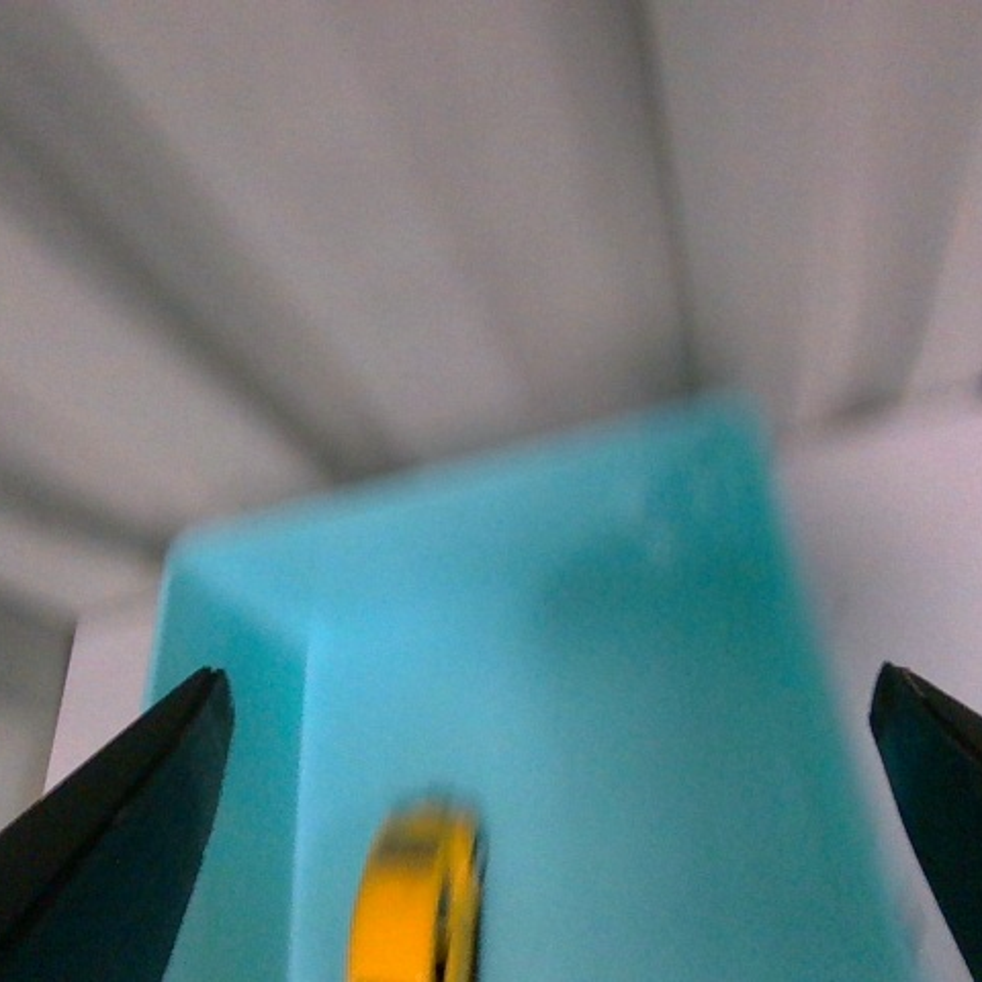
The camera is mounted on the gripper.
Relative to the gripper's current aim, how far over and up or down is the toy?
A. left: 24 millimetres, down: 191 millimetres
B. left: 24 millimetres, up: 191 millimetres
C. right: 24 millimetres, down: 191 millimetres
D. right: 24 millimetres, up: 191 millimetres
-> A
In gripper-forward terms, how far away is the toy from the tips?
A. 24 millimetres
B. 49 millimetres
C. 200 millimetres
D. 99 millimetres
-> D
